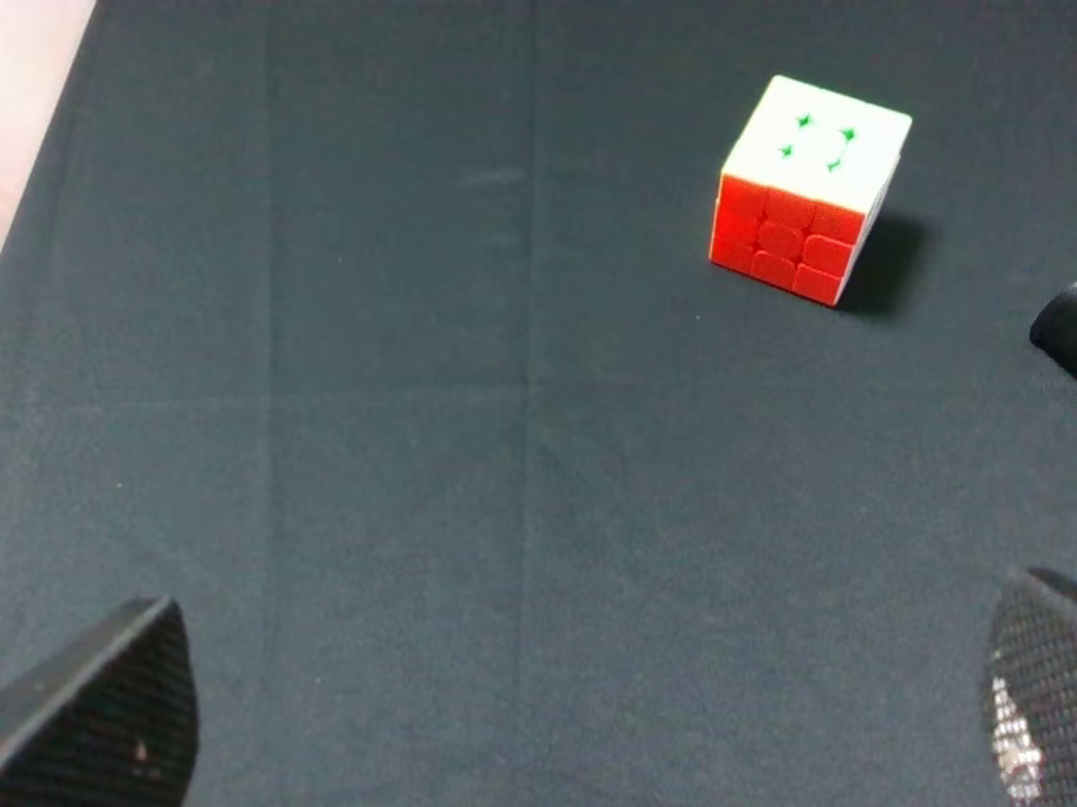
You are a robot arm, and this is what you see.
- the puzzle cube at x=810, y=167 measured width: 6.0 cm
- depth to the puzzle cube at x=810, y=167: 39.6 cm
